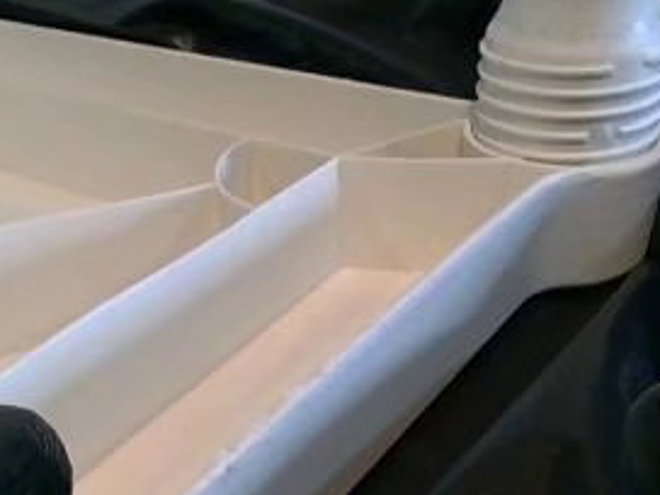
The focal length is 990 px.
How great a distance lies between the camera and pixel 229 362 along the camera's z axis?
21.4cm

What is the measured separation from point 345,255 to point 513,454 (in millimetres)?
93

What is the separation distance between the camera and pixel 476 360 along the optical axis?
21.9 cm

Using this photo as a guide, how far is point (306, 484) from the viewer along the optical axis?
159 millimetres

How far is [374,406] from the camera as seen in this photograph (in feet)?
0.576

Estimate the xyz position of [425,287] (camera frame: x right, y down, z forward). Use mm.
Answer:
(18, 8, 188)

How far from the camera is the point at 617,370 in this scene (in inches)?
7.88

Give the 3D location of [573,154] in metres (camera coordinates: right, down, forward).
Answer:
(0.057, -0.021, 0.236)

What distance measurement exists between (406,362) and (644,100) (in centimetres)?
9.6

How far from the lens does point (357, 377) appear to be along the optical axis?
0.167m

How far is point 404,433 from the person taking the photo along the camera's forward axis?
7.59 inches

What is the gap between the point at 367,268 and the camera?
9.94 inches

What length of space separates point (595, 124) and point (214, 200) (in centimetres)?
9.7

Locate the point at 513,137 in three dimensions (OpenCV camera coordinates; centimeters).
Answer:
(4.4, -2.6, 24.2)

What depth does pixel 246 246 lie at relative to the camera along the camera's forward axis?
0.219m
